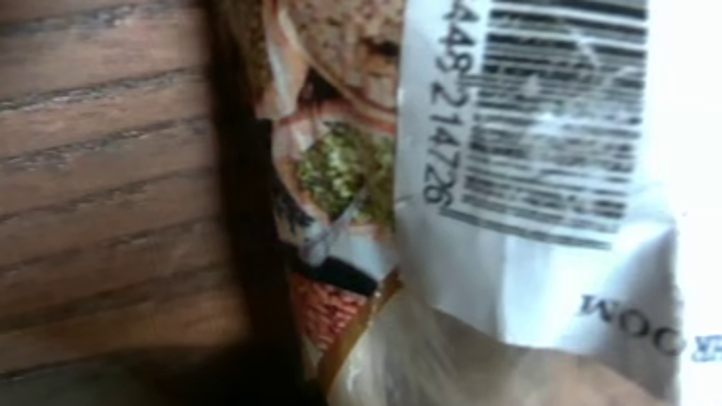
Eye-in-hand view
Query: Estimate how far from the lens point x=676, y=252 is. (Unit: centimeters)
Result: Looks like 8.2 centimeters.
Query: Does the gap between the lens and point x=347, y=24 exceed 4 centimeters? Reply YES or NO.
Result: YES.
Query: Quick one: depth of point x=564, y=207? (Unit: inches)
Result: Its depth is about 3.0 inches.
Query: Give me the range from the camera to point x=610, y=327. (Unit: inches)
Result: Somewhere near 3.3 inches.
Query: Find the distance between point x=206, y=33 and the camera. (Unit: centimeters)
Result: 6.5 centimeters from the camera.
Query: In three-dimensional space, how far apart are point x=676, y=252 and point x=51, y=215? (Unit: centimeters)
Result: Around 7.3 centimeters.
